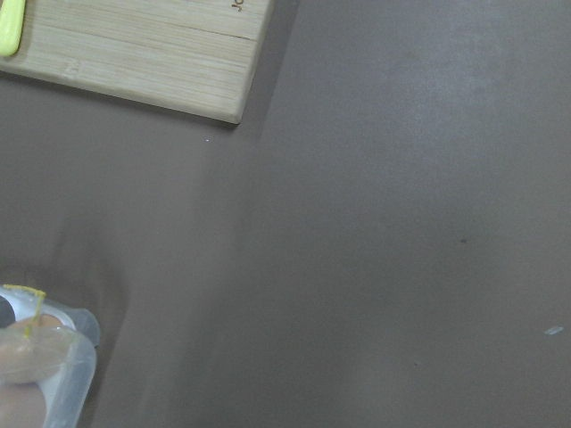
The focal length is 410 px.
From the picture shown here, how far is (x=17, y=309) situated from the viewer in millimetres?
298

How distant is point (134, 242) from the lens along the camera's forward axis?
0.33m

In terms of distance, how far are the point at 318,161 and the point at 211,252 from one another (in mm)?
110

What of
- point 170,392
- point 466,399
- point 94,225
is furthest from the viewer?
point 94,225

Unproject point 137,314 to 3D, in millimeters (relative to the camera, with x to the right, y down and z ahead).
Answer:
(-116, 79, 321)

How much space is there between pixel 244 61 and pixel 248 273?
0.16 meters

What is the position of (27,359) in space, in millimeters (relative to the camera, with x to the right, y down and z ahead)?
(-168, 95, 265)

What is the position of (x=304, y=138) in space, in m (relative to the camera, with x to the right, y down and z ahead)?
(0.014, -0.059, 0.327)

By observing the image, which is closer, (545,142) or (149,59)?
(545,142)

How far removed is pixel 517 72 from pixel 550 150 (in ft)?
0.21

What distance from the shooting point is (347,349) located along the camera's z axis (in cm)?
30.3

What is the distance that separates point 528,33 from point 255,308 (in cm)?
30.1

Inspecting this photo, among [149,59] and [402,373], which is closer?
[402,373]

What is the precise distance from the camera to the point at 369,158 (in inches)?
12.59

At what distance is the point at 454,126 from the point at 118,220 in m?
0.28

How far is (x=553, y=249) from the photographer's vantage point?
0.30 metres

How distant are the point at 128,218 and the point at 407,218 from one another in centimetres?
22.0

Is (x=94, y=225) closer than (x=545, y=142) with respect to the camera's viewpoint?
No

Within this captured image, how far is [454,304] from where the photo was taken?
29.9 centimetres

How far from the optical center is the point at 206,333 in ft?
1.03

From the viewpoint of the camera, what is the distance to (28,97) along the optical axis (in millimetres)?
357

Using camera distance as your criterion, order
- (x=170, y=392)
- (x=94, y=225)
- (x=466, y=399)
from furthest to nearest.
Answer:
(x=94, y=225) → (x=170, y=392) → (x=466, y=399)

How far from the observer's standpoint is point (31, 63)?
1.117ft
